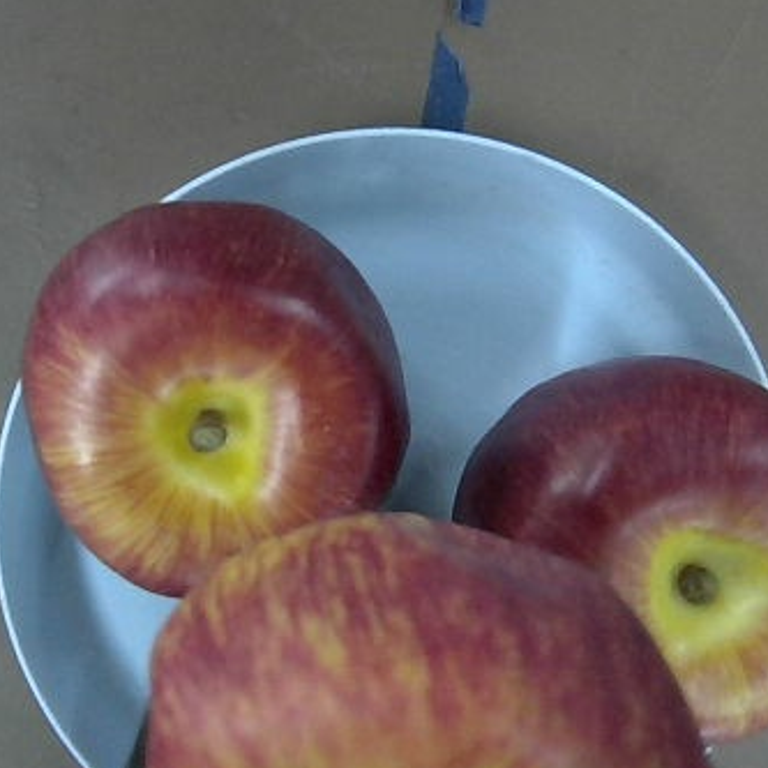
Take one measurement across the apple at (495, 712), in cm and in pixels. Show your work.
True span ≈ 6.3 cm
Endpoints: (151, 712), (688, 712)
Span in the image = 688 - 151 = 537 px
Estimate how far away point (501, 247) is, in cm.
25.0
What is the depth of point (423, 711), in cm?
11.4
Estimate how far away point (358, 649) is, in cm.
11.9
